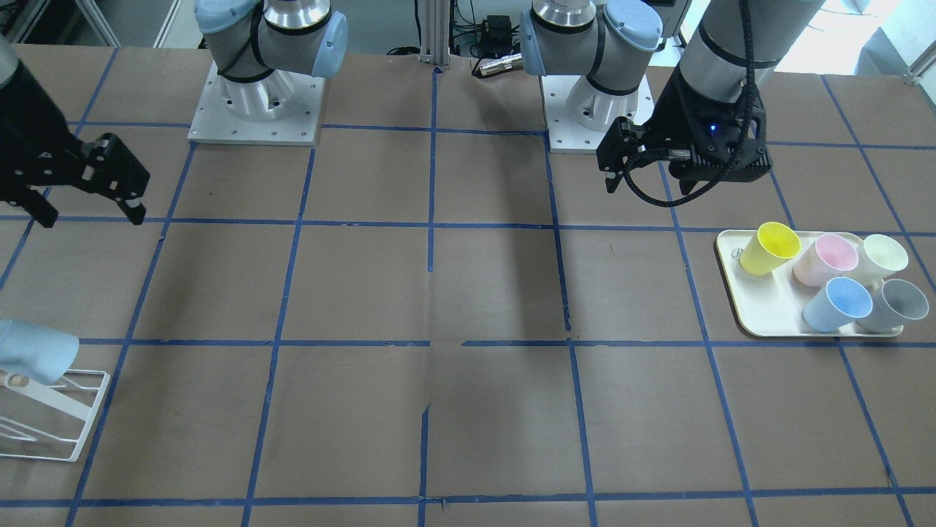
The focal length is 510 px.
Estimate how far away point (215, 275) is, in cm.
90.0
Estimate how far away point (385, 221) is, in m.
0.969
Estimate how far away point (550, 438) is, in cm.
78.5
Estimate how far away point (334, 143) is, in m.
1.054
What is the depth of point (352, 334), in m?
0.856
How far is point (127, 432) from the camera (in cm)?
76.3
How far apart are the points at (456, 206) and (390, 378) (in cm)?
35.9
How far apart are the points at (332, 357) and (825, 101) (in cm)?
124.9
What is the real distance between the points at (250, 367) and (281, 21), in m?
0.576
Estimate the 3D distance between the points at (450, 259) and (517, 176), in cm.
23.9
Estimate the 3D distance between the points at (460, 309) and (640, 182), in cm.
47.2
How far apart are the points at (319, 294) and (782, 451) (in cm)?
79.3
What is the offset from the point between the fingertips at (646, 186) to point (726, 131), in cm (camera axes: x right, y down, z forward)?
1.1, -2.1, -17.2
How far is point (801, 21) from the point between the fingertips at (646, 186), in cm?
25.7
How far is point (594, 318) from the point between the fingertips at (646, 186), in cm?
33.1
